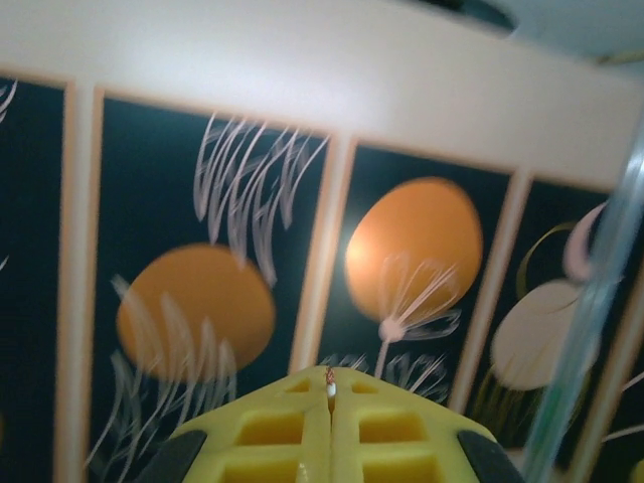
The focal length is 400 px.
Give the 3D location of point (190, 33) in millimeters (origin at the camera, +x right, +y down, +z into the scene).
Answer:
(-167, -271, 508)

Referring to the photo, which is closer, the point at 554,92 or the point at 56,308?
the point at 56,308

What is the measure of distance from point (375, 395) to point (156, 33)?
0.56m

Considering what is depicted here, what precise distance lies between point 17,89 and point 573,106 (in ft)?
2.80

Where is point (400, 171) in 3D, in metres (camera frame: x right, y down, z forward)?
(0.131, -0.117, 0.645)

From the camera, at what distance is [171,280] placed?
58.6cm

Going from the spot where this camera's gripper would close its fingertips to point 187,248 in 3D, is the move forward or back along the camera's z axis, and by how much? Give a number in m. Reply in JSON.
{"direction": "forward", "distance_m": 0.486}

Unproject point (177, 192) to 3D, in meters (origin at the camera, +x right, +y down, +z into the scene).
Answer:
(-0.199, -0.071, 0.556)

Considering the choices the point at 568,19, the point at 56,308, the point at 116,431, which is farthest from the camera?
the point at 568,19

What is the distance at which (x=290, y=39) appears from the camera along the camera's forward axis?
0.54 m

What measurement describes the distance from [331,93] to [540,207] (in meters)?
0.46

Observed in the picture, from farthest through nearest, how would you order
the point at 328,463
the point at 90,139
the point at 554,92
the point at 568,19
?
the point at 568,19 → the point at 554,92 → the point at 90,139 → the point at 328,463

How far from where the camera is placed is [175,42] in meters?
0.51

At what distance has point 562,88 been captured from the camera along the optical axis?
2.271ft

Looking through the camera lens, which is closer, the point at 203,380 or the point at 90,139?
the point at 90,139

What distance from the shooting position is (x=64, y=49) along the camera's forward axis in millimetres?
475

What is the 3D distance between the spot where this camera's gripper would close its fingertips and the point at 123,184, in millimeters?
526

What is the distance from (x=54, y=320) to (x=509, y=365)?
0.84 metres

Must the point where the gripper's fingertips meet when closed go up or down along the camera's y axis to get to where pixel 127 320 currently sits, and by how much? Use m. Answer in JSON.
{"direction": "down", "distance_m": 0.079}

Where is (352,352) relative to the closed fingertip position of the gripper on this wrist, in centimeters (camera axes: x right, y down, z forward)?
(5.7, 16.1, 61.9)

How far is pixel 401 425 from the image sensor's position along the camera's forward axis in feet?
0.24

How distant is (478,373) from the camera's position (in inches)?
32.17

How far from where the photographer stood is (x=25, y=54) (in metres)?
0.47

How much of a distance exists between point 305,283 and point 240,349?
151mm

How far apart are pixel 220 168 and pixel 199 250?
0.405ft

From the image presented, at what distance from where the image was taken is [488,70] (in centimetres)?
64.2

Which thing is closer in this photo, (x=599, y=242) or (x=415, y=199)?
(x=415, y=199)
